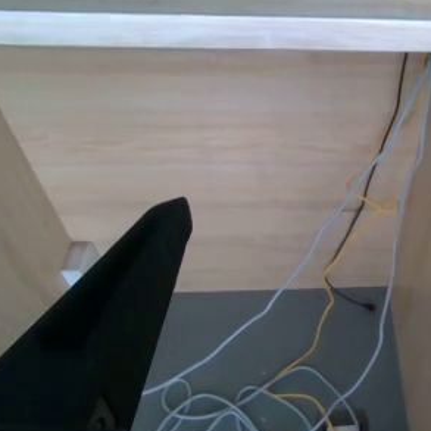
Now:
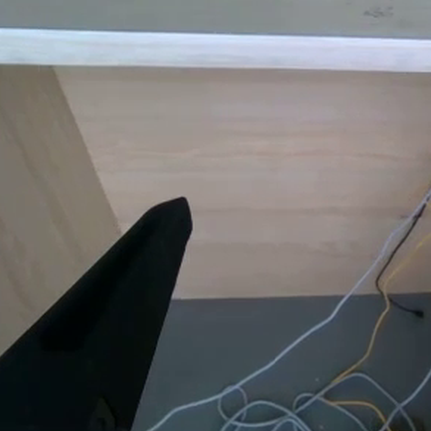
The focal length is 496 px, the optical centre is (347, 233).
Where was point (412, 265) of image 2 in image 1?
[360, 258]
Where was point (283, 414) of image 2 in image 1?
[225, 406]
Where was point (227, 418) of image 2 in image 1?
[169, 411]
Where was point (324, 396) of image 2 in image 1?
[268, 389]
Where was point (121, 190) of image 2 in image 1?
[57, 185]
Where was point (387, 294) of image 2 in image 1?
[332, 289]
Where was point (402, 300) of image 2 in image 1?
[354, 294]
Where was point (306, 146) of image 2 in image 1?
[237, 138]
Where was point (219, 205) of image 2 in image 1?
[158, 197]
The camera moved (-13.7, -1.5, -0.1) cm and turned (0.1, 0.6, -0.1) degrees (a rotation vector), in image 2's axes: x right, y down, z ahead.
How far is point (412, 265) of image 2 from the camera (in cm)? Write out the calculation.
Match in image 1: (360, 258)
Lens distortion: small
Corrected for the turn = (360, 258) rotated by (-0.1, -0.6, 0.1) degrees = (355, 259)
Parallax in x = 355 - 412 = -57 px
Pixels from centre = 355 - 347 = 8 px
Depth = (focal length * move right - pixels from centre * move ahead) / parallax = (496 * (-13.7) - 8 * (-0.1)) / (-57) = (-6795.2 - (-0.8)) / (-57) = -6794.4 / (-57) = 119.2 cm
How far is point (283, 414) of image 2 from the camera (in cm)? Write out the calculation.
Match in image 1: (225, 406)
Lens distortion: small
Corrected for the turn = (225, 406) rotated by (-0.1, -0.6, 0.1) degrees = (219, 407)
Parallax in x = 219 - 283 = -64 px
Pixels from centre = 219 - 347 = -128 px
Depth = (focal length * move right - pixels from centre * move ahead) / parallax = (496 * (-13.7) - (-128) * (-0.1)) / (-64) = (-6795.2 - 12.8) / (-64) = -6808 / (-64) = 106.4 cm
